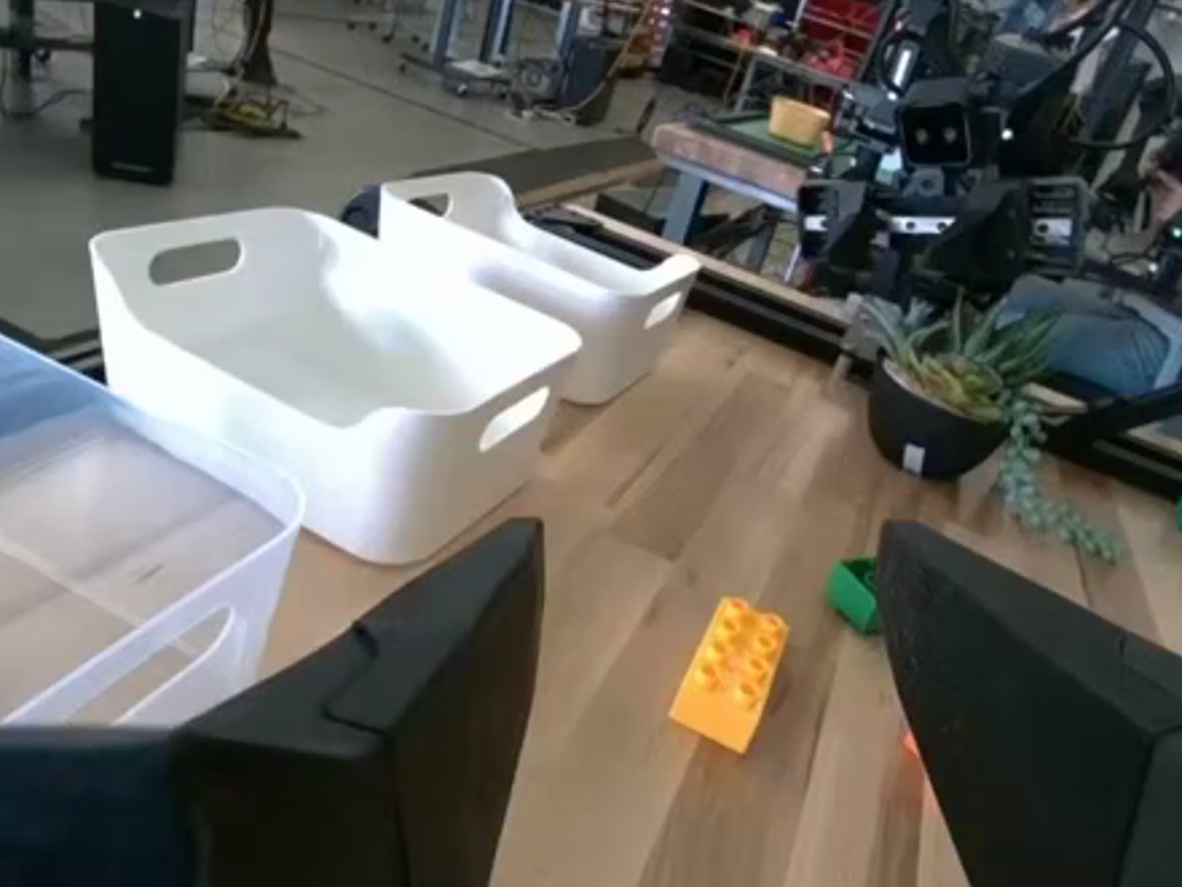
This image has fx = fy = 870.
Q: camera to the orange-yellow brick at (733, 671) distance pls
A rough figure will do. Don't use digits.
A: three hundred thirty-four millimetres
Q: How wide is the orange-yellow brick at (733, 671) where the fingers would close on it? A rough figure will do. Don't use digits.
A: thirty millimetres
